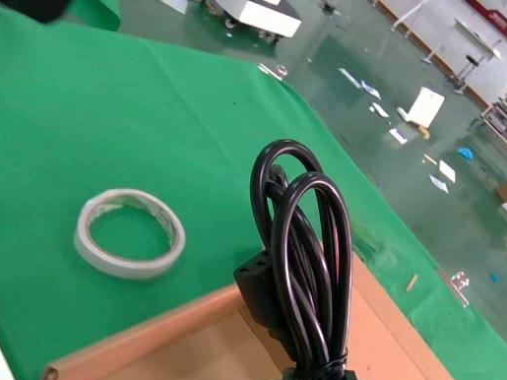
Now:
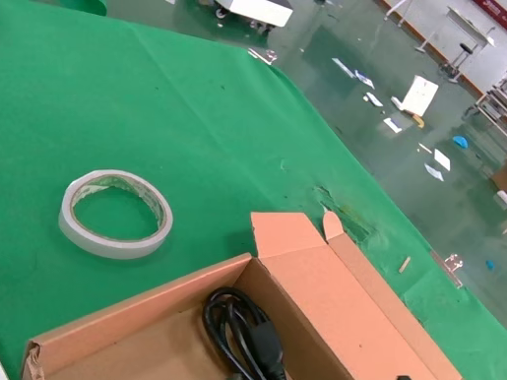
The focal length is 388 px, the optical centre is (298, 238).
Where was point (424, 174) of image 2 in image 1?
[429, 185]
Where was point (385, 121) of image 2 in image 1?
[391, 132]
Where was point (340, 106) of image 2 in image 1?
[346, 116]
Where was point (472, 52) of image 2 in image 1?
[478, 64]
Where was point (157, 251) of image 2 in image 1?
[169, 271]
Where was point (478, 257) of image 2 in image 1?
[483, 270]
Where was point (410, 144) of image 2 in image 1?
[415, 155]
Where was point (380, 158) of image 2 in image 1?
[385, 169]
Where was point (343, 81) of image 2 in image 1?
[349, 91]
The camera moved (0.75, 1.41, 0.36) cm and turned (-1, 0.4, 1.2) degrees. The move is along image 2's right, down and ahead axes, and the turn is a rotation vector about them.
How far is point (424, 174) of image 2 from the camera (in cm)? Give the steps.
Same point in image 1: (429, 185)
Lens distortion: small
Without the rotation = (429, 185) rotated by (1, -0.4, -1.2) degrees = (425, 176)
Shift in y = 176 − 174 = 2 px, too small to triangulate
Depth by eye ≈ 325.0 cm
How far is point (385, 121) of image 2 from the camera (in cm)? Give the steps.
Same point in image 1: (391, 132)
Lens distortion: small
Without the rotation = (391, 132) rotated by (1, -0.4, -1.2) degrees = (386, 123)
Shift in y = 123 − 121 = 2 px, too small to triangulate
Depth by eye ≈ 351.5 cm
